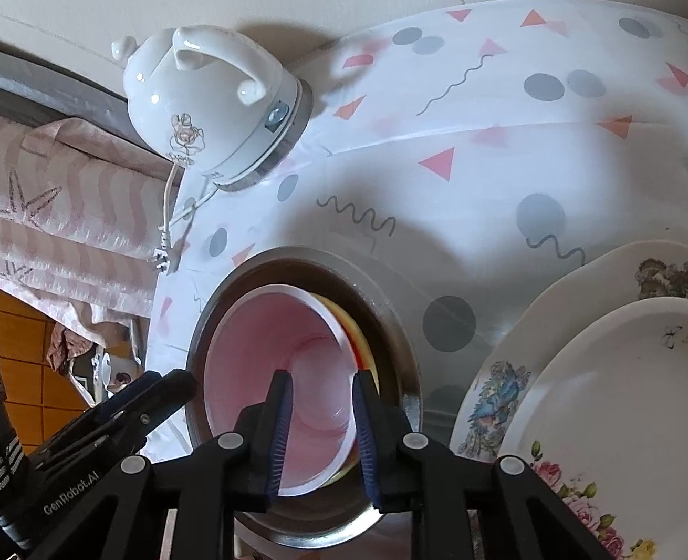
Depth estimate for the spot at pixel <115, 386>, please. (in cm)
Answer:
Approx. 75.4 cm.
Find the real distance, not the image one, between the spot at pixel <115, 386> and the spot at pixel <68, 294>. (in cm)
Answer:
Approx. 36.9 cm.
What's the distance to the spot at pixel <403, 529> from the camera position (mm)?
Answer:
Approx. 149 mm.
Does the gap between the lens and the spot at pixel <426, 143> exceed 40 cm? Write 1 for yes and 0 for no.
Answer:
0
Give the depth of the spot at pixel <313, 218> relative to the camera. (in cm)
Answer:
Approx. 24.7 cm.
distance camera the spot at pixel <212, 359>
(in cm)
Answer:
Approx. 19.2 cm.
